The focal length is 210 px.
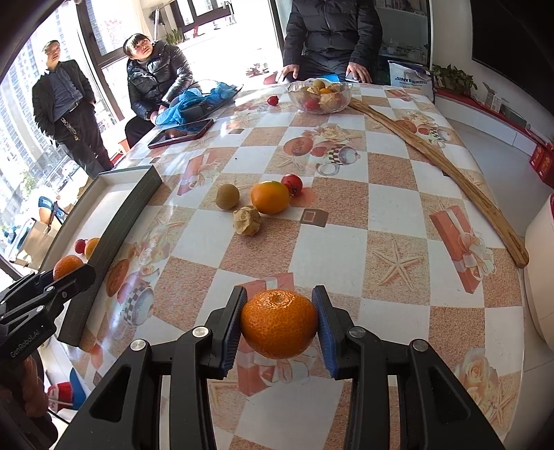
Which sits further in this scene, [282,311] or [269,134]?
[269,134]

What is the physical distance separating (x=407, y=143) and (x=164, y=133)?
50.8 centimetres

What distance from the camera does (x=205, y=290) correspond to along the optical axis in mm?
178

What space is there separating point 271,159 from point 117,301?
26.2cm

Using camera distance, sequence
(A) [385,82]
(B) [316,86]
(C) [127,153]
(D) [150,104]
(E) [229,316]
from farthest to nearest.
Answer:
(A) [385,82] → (D) [150,104] → (C) [127,153] → (B) [316,86] → (E) [229,316]

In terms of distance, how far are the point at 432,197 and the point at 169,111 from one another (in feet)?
1.942

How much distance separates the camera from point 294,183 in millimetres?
212

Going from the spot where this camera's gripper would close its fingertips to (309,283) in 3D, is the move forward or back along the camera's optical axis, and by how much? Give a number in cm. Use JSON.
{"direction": "forward", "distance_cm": 3.8}

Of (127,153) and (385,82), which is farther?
(385,82)

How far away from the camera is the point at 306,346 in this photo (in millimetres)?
90

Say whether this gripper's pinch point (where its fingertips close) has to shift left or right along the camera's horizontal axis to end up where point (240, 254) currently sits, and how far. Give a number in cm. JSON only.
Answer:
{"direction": "left", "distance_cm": 3.6}

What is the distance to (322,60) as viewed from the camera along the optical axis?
844 millimetres

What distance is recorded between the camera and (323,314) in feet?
0.292

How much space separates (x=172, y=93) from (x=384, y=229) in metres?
1.453

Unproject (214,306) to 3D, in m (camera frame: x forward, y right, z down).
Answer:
(0.168, -0.054, 0.059)

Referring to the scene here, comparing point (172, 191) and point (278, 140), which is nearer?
point (172, 191)

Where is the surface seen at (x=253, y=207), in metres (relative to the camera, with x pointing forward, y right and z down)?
(0.195, -0.024, -0.027)

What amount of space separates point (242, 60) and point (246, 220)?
1371mm

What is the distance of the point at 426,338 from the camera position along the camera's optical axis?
0.397 ft

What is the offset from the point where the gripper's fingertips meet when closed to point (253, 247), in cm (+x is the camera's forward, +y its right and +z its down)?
(6.7, -2.5, -2.6)

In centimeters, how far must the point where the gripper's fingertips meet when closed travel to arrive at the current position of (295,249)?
6.5

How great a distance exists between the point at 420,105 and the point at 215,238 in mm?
486

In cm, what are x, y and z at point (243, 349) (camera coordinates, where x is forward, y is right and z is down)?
(14.4, -2.7, 8.5)

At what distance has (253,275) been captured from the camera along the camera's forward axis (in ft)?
0.589

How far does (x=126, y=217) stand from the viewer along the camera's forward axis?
23.5 centimetres

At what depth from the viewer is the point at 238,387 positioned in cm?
12.7

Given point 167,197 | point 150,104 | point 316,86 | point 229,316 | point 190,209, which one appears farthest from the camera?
point 150,104
